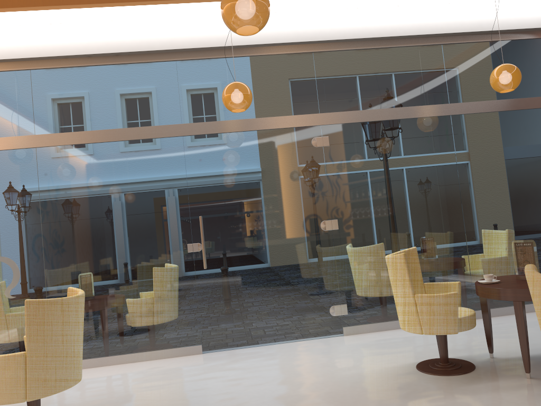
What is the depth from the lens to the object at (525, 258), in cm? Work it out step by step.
Edges: (519, 240), (523, 274)
Physical size across the view: about 29.3 cm
Size in pixels = sqrt((523 - 519)^2 + (274 - 240)^2) = 34 px
Focal length: about 470 px
Depth = focal length * physical size / size in pixels = 470 * 29.3 / 34 = 405.0 cm
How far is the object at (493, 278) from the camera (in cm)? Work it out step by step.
Edges: (477, 281), (500, 281)
Physical size across the view: about 19.3 cm
Size in pixels = 500 - 477 = 23 px
Depth = focal length * physical size / size in pixels = 470 * 19.3 / 23 = 394.4 cm
